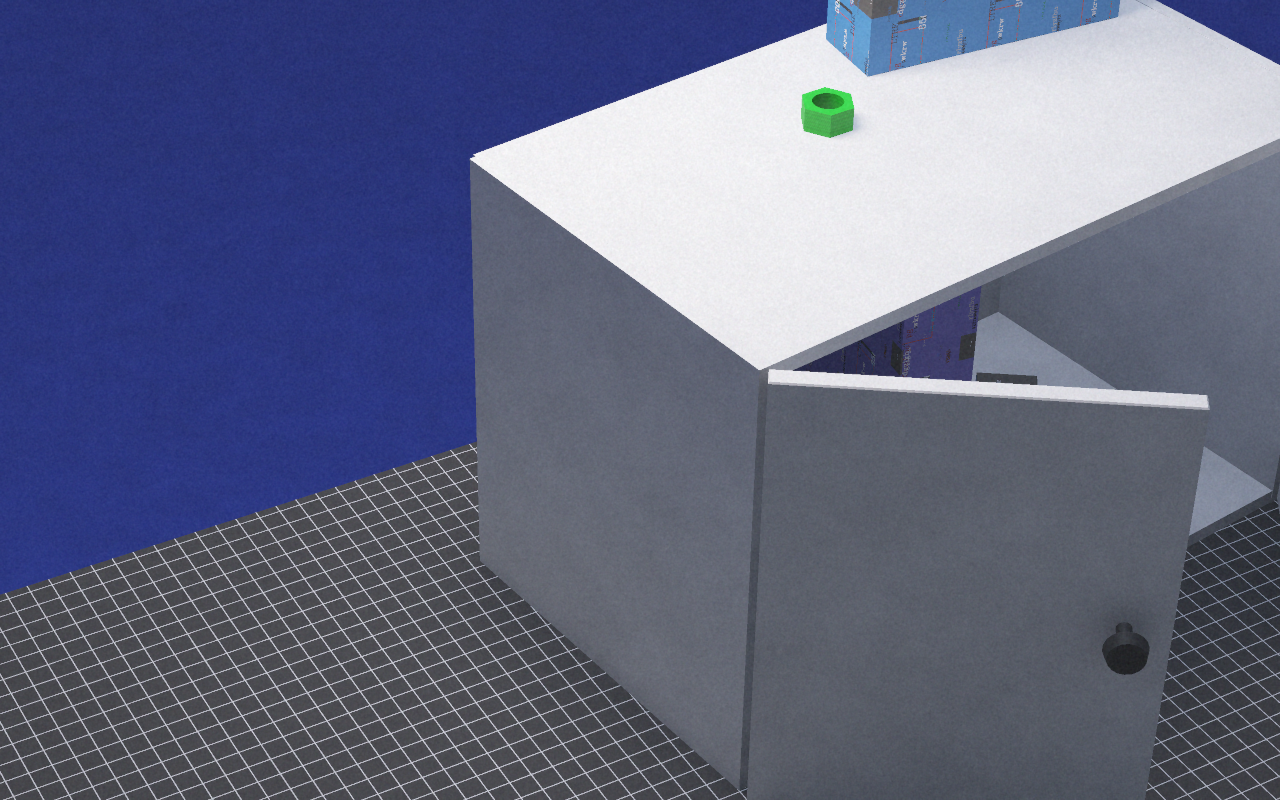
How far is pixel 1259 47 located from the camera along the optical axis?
4.488 m

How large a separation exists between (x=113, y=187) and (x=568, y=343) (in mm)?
2470

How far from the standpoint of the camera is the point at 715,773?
1788 mm

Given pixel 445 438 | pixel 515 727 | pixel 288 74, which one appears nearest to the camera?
pixel 515 727

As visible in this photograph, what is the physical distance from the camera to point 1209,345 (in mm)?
2019

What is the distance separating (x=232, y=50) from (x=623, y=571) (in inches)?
109.96

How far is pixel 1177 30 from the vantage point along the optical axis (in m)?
1.919

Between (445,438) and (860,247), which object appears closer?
(860,247)

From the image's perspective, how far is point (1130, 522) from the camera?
63.40 inches

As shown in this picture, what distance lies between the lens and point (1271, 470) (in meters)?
2.013

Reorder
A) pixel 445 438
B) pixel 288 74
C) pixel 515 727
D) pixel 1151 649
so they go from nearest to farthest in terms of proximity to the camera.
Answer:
pixel 1151 649 → pixel 515 727 → pixel 445 438 → pixel 288 74

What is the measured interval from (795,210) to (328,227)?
2.356 metres

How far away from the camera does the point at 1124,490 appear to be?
62.88 inches

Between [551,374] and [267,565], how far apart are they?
29.8cm

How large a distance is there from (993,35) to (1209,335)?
29.3 cm

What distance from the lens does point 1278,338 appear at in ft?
6.427

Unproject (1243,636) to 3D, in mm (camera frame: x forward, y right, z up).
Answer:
(1905, 414, -162)

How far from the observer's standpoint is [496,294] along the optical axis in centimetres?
180.1

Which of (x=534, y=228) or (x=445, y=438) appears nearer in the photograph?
(x=534, y=228)

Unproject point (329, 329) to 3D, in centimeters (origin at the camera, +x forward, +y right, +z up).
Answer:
(380.1, -42.5, 9.6)

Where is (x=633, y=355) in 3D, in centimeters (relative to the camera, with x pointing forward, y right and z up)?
(168.9, -0.4, 2.7)

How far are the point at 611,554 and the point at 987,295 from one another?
0.515 metres
